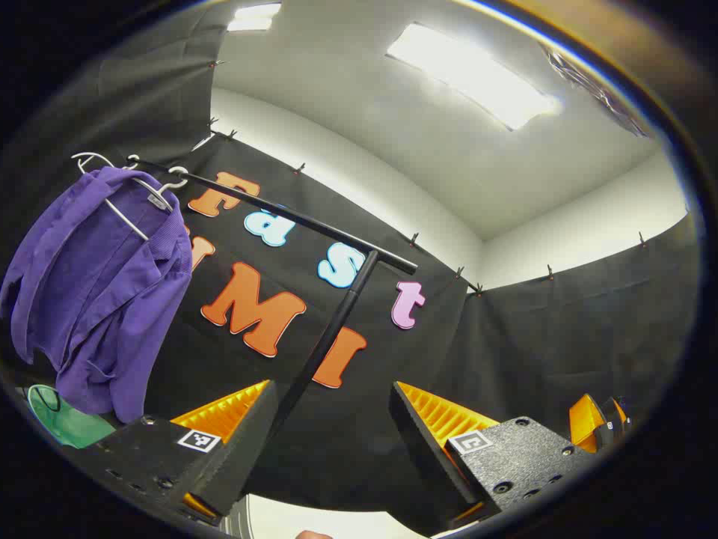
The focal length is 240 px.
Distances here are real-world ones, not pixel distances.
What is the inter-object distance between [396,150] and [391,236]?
1.546 m

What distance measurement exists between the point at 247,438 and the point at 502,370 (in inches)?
53.14

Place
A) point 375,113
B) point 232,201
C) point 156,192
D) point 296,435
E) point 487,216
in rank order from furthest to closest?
point 487,216
point 375,113
point 232,201
point 296,435
point 156,192

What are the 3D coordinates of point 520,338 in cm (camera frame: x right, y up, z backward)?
(90.3, -42.3, -105.4)

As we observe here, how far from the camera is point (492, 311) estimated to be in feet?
4.344

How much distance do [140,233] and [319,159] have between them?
2.150 m

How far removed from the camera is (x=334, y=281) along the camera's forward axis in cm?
105.6

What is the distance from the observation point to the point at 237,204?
1.033m

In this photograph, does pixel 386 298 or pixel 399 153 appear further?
pixel 399 153

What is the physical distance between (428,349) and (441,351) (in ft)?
0.268

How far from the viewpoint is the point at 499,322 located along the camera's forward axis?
1.252 metres

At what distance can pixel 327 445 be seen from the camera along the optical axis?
676 mm

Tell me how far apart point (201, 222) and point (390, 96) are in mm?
2024

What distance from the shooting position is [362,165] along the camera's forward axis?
233.7cm

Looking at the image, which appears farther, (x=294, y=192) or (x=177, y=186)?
(x=294, y=192)

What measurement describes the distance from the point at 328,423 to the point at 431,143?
255.4cm

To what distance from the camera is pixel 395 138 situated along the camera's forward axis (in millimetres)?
2107

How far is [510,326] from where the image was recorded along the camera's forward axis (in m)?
1.168

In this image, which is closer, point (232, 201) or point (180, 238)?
point (180, 238)

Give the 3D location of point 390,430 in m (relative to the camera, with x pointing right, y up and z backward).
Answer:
(0.150, -0.747, -0.767)

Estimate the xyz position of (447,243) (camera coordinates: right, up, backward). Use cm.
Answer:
(97.9, 32.0, -249.4)

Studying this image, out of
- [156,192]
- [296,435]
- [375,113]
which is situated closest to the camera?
[156,192]

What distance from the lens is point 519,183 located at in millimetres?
1836
